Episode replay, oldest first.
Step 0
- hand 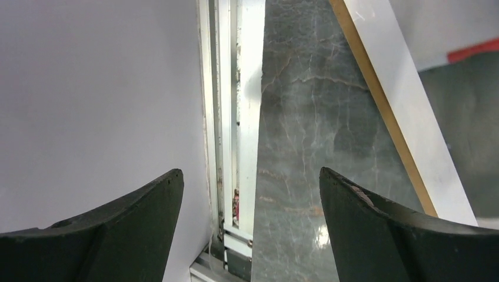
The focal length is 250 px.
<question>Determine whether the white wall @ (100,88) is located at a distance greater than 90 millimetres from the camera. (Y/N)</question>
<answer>Y</answer>
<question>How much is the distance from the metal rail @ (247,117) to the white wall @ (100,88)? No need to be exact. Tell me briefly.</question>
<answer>Around 100 millimetres.</answer>
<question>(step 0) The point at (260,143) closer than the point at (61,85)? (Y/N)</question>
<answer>N</answer>
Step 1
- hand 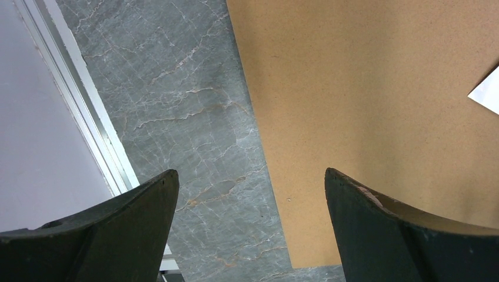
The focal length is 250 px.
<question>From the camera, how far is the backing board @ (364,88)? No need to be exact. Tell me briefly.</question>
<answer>Close to 214 millimetres.</answer>
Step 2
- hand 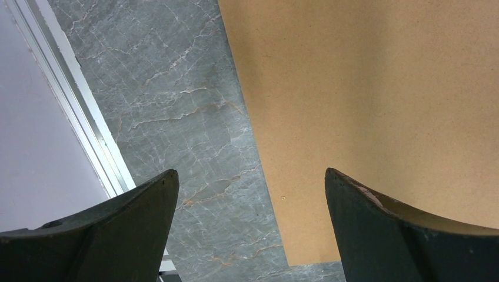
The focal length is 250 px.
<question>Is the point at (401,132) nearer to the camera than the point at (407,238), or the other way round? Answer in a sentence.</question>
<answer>The point at (407,238) is closest.</answer>
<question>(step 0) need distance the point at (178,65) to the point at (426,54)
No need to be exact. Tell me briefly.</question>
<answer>About 173 millimetres apart.</answer>
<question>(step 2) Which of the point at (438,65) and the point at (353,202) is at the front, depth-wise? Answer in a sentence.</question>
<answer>The nearer one is the point at (353,202).</answer>
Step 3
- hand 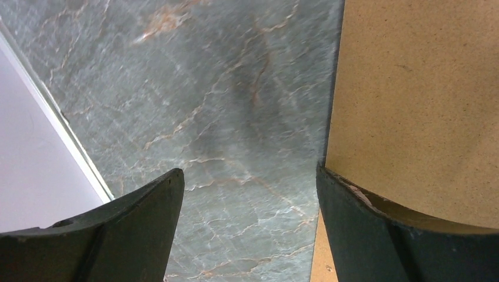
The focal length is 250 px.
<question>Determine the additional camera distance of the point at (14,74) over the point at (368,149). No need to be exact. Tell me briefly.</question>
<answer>Approximately 86 millimetres.</answer>
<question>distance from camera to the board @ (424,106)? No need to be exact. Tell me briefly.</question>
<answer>118 millimetres or so.</answer>
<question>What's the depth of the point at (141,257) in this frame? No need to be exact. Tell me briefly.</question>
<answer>91 millimetres, roughly.</answer>
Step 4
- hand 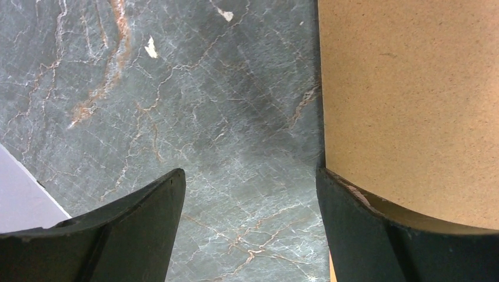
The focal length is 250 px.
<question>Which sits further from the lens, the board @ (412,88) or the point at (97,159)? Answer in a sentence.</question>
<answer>That would be the point at (97,159).</answer>
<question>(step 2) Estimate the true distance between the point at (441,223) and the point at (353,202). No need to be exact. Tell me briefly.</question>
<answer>Best guess: 35 millimetres.</answer>
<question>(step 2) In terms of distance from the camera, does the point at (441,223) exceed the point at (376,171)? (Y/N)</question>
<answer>N</answer>
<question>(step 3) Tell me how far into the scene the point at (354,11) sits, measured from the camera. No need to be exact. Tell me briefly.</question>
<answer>Looks like 107 millimetres.</answer>
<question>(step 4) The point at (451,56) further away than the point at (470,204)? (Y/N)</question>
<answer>N</answer>
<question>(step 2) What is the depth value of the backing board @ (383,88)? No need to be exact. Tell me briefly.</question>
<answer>216 millimetres, roughly.</answer>
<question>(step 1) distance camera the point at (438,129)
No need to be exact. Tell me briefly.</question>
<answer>About 221 millimetres from the camera.</answer>
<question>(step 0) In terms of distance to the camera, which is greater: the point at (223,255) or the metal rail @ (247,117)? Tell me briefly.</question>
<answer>The point at (223,255), I'd say.</answer>
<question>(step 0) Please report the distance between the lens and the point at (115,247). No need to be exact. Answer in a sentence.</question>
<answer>The point at (115,247) sits about 74 millimetres away.</answer>
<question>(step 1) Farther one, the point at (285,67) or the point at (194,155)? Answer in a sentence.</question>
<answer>The farther one is the point at (194,155).</answer>
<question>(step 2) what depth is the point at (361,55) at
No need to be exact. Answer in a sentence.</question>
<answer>It's roughly 208 millimetres from the lens.</answer>
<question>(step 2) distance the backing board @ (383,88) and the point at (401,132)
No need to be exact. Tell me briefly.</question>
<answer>Roughly 46 millimetres in a straight line.</answer>
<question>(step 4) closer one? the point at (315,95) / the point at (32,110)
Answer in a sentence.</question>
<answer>The point at (315,95) is nearer the lens.</answer>
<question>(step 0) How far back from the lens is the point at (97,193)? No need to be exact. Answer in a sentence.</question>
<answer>Its depth is about 178 millimetres.</answer>
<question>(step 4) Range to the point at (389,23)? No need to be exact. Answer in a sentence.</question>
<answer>I'd estimate 105 millimetres.</answer>
